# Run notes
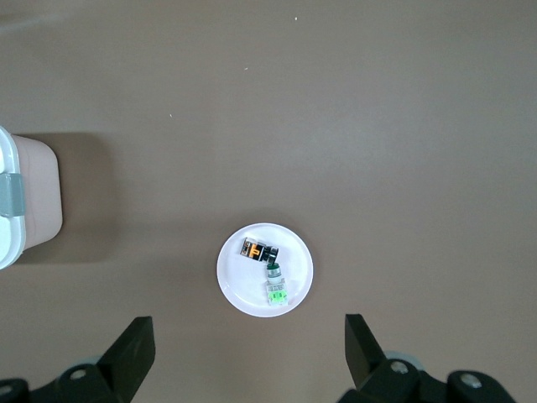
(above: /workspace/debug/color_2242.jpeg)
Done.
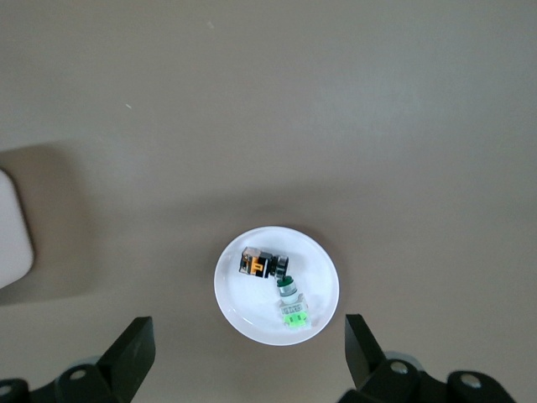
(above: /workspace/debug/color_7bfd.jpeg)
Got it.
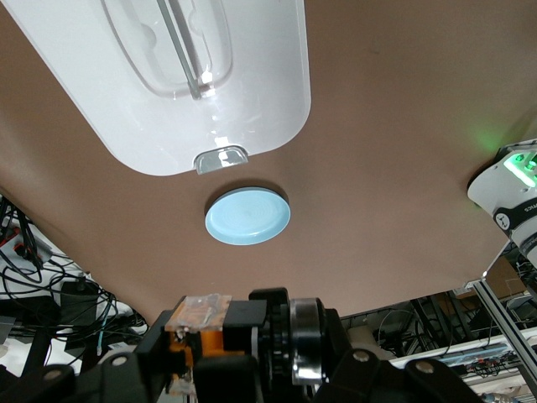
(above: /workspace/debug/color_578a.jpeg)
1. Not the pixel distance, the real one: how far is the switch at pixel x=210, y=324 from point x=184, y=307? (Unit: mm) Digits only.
20
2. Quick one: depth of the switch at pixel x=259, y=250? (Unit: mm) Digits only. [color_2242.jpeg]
606
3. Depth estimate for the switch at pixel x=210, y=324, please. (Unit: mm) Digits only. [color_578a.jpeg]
131
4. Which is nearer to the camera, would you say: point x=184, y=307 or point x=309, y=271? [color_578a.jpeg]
point x=184, y=307
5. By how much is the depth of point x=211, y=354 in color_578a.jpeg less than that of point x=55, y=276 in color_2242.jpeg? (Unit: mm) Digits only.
527
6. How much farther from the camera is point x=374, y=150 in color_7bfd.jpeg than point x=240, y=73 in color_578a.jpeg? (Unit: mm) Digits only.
117
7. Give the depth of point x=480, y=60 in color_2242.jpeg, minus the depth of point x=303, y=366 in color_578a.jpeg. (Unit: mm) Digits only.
462
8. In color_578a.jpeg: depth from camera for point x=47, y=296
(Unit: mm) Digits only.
867
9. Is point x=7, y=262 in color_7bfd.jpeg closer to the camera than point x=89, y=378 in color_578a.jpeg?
no
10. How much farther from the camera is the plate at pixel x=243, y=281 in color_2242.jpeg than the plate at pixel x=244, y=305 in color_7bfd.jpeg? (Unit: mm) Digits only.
136
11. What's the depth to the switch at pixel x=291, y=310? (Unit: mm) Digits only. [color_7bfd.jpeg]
465
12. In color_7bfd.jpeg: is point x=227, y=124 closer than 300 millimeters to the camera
no
